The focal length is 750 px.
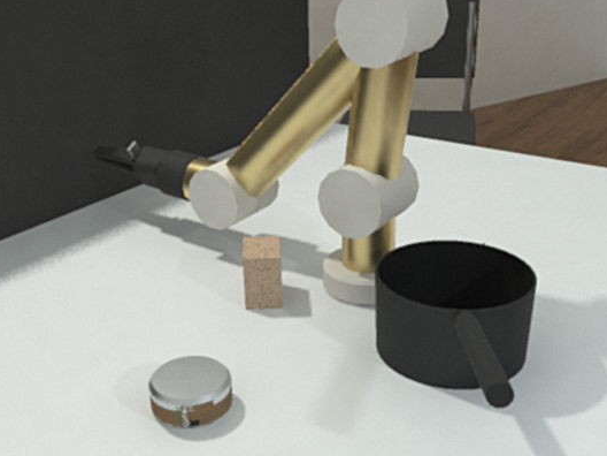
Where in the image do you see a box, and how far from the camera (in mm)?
[262,272], 937 mm

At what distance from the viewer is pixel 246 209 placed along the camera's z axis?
41.31 inches

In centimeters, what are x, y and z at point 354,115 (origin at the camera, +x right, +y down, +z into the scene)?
(6.0, -13.2, 89.6)

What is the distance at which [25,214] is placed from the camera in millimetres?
1201

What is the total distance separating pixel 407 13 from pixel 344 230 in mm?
274

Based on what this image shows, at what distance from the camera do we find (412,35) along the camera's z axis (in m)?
0.814

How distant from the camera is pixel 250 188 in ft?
3.388

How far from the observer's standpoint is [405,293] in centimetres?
92.1

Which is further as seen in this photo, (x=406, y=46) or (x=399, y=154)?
(x=399, y=154)

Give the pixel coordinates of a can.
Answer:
(191, 392)

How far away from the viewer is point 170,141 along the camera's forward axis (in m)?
1.432

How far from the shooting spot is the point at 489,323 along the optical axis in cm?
76.5

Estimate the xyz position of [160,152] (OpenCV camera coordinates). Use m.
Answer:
(-0.219, -0.116, 1.142)

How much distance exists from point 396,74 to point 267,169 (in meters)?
0.233

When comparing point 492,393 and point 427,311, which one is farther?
point 427,311

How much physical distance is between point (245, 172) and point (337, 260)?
17.2 centimetres

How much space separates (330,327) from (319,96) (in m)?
0.279

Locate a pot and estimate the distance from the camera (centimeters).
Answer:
(433,332), 77.4 centimeters

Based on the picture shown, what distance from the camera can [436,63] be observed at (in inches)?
100.82
